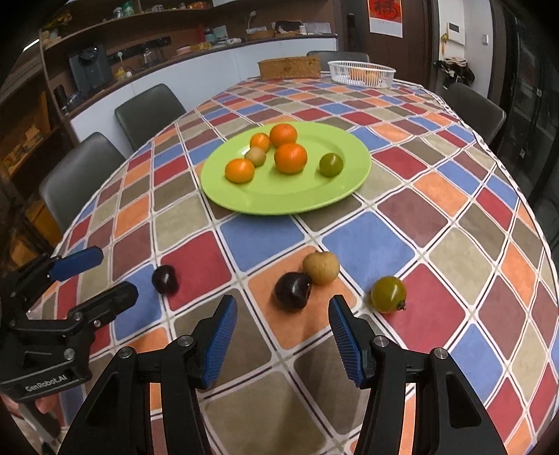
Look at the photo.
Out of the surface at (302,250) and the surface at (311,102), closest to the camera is the surface at (302,250).
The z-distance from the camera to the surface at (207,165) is 273 mm.
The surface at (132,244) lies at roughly 227 mm from the camera.
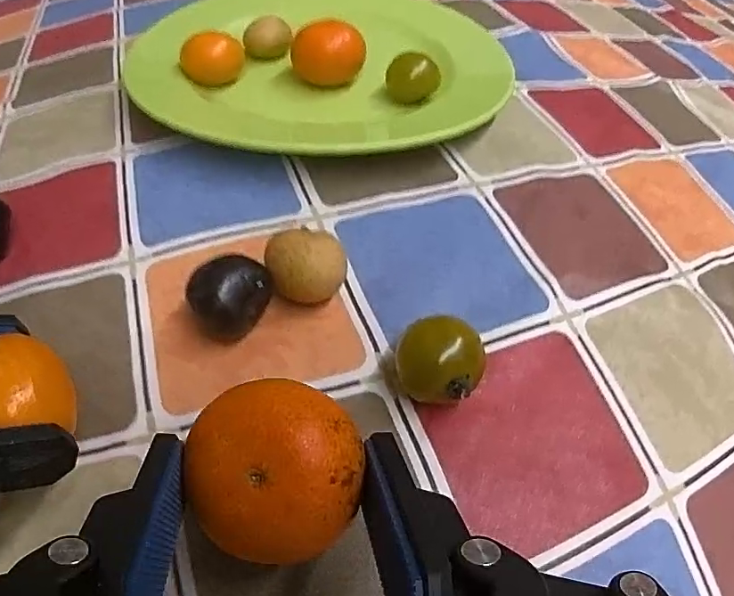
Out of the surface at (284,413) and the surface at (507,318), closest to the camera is the surface at (284,413).
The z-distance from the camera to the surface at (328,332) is 186 mm.
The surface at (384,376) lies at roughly 177 mm from the camera.
